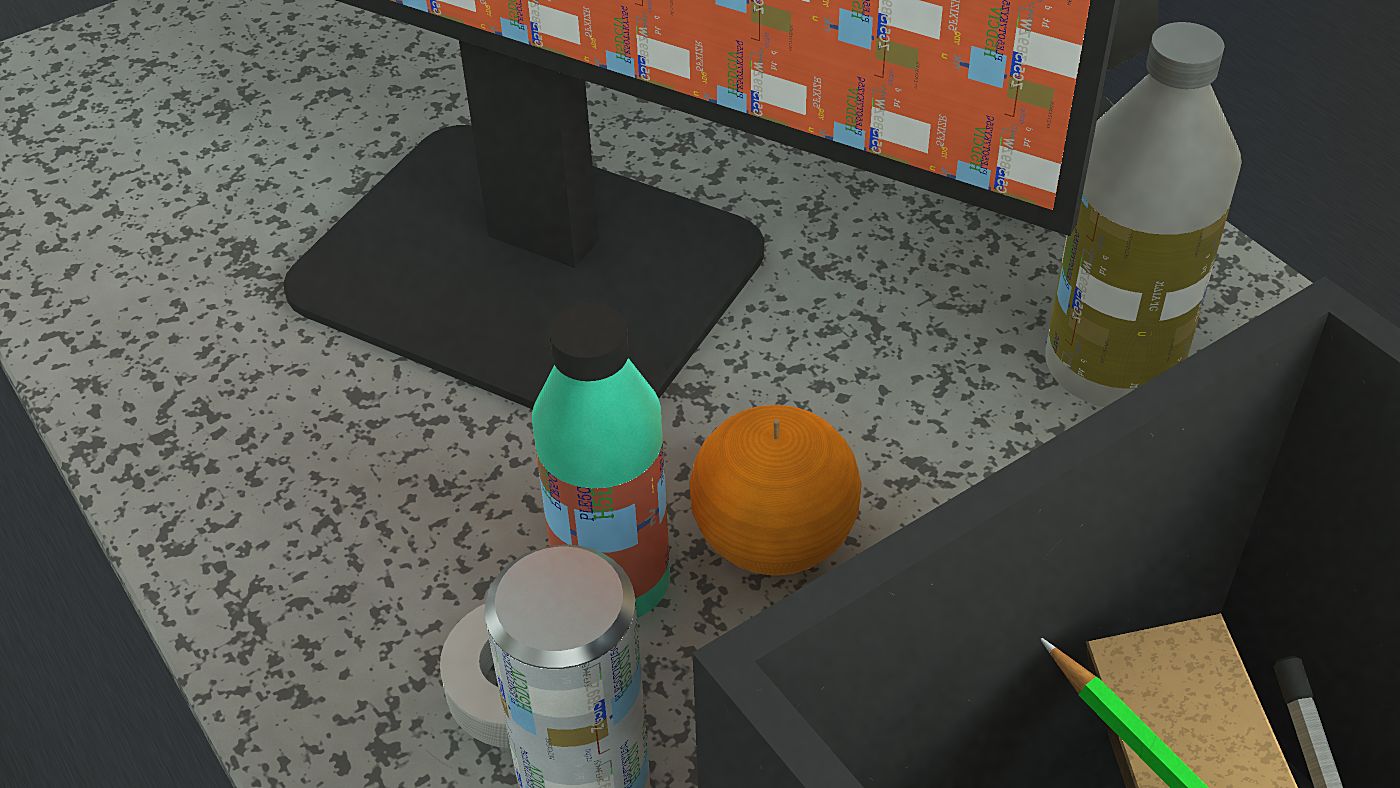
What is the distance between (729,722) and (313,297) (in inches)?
18.89

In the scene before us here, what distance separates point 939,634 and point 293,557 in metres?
0.36

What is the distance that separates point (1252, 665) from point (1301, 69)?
181.3 centimetres

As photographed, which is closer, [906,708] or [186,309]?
[906,708]

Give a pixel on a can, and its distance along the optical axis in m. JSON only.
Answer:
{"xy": [569, 669], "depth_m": 0.566}

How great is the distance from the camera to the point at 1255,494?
612mm

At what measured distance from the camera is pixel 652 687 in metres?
0.71

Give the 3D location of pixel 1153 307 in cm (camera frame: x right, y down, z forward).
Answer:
(20.9, -4.0, 76.4)

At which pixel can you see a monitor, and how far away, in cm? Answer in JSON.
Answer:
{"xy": [653, 249], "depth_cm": 88.7}

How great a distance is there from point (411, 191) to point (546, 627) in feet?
1.37

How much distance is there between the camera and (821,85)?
2.287 ft

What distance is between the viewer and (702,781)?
1.665 ft

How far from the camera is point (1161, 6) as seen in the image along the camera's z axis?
239.4 cm

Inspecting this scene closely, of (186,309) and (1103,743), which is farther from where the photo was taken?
(186,309)

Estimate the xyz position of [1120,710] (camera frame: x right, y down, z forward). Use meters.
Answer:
(0.128, 0.096, 0.503)

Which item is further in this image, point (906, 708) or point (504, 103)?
point (504, 103)

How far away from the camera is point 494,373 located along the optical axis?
32.56 inches

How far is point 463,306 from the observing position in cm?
86.0

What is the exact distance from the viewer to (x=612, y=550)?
2.283ft
